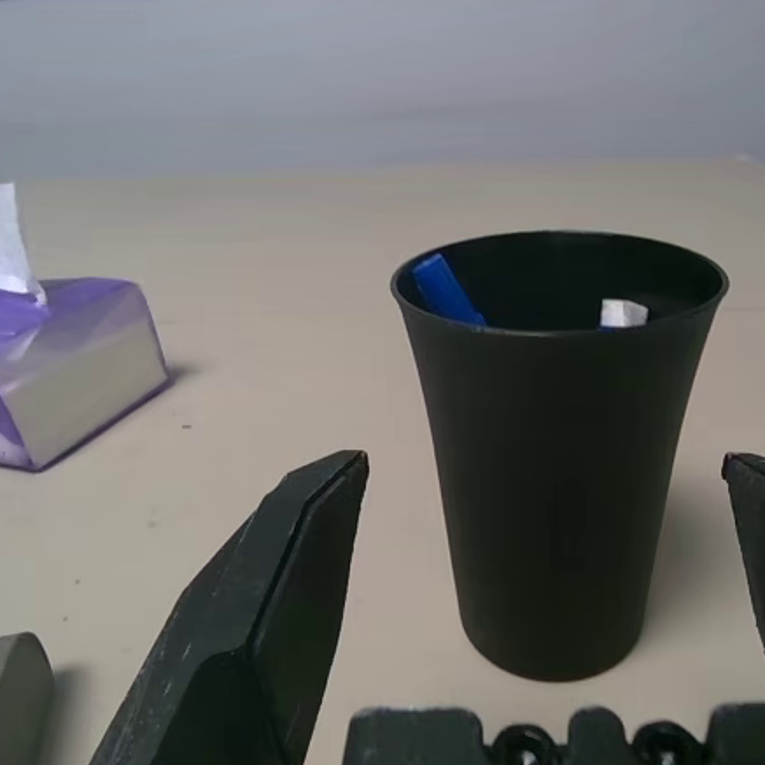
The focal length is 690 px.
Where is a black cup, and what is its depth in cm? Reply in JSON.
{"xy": [557, 471], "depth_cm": 16.2}
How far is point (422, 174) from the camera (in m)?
0.980
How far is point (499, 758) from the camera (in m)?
0.061
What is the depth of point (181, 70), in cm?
132.7
